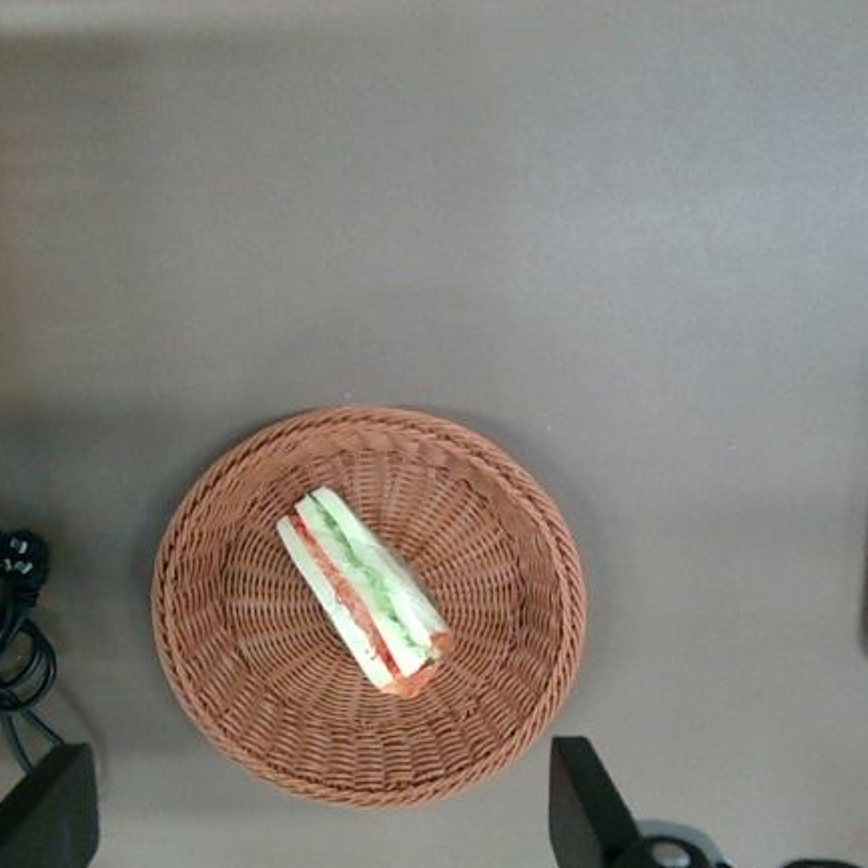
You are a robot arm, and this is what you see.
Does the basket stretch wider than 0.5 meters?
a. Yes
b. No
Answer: b. No
